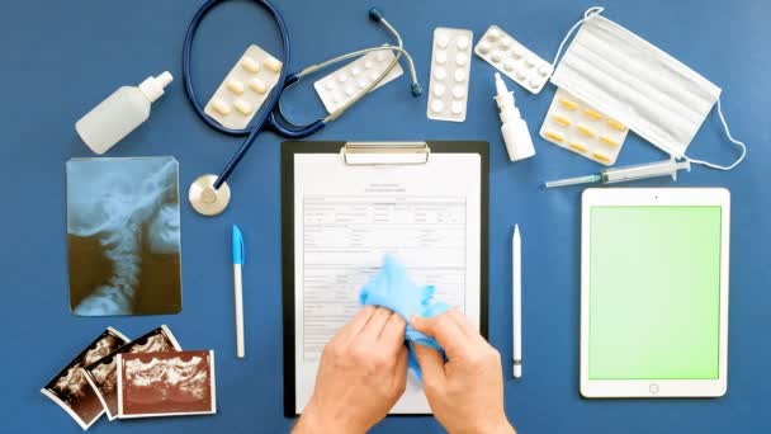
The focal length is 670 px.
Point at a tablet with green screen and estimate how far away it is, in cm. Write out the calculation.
Position in the image: (654, 293)
Opposite edges: (649, 395), (657, 189)
Apparent size = √((657 − 649)² + (395 − 189)²) = 206 px
Real size ≈ 23.8 cm
Depth = focal length × real size / apparent size = 670 × 23.8 / 206 = 77.4 cm
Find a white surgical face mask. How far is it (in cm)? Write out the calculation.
Position in the image: (638, 84)
Opposite edges: (567, 36), (742, 155)
Apparent size = √((742 − 567)² + (155 − 36)²) = 212 px
Real size ≈ 24.2 cm
Depth = focal length × real size / apparent size = 670 × 24.2 / 212 = 76.5 cm
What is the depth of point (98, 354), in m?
0.763
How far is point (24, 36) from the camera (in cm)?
74.9
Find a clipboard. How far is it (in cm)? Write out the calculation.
Position in the image: (353, 161)
Opposite edges: (284, 413), (447, 141)
Apparent size = √((447 − 284)² + (413 − 141)²) = 317 px
Real size ≈ 35.9 cm
Depth = focal length × real size / apparent size = 670 × 35.9 / 317 = 75.9 cm
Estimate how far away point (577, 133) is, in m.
0.763
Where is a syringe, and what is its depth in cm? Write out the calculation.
Position in the image: (627, 174)
Opposite edges: (544, 185), (690, 165)
Apparent size = √((690 − 544)² + (185 − 165)²) = 147 px
Real size ≈ 16.8 cm
Depth = focal length × real size / apparent size = 670 × 16.8 / 147 = 76.6 cm
